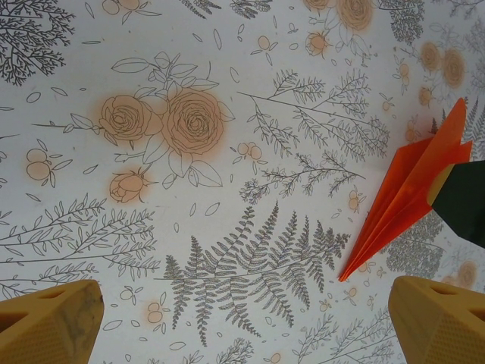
Tell me how much farther the gripper must advance to line up with the thin bright orange paper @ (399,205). No need to be exact. Tell me briefly. -> About 175 mm along the axis.
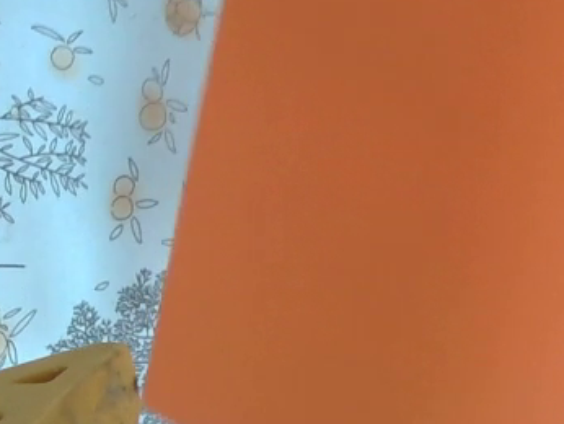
Tell me how much farther the gripper must advance to line up with the thin bright orange paper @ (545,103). No need to be exact. Tell me briefly. -> About 71 mm along the axis.
